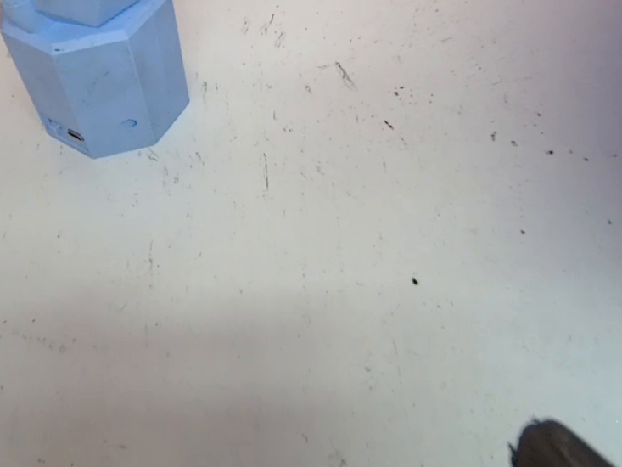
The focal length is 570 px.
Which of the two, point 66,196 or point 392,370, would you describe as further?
point 66,196

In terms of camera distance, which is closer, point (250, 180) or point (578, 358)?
point (578, 358)

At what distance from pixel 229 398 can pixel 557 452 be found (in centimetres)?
10.0

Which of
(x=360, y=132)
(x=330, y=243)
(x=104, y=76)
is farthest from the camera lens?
(x=360, y=132)

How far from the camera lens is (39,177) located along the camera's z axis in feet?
0.674

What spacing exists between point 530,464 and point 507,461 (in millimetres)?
74

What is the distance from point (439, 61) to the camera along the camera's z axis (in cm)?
24.2

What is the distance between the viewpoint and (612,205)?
0.213m

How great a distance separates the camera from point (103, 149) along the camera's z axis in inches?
8.14

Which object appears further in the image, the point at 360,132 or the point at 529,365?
the point at 360,132

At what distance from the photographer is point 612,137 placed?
0.227 metres

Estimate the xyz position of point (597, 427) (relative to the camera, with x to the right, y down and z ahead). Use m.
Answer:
(0.077, 0.047, 0.178)

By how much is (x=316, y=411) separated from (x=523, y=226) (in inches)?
3.65

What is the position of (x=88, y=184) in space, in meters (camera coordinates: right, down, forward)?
(-0.084, -0.017, 0.205)

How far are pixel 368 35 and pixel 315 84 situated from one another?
37 millimetres

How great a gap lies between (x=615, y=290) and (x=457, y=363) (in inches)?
2.26

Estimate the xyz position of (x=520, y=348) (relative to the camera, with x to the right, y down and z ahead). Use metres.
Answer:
(0.061, 0.030, 0.187)

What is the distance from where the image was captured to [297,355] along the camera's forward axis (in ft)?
0.595

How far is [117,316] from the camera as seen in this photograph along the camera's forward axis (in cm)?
18.3

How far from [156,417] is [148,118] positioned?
0.312ft

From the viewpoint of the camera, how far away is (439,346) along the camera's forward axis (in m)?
0.185

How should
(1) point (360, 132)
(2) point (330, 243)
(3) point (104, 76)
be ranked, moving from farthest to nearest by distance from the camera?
(1) point (360, 132)
(2) point (330, 243)
(3) point (104, 76)

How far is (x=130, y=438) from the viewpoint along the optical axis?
0.549 ft
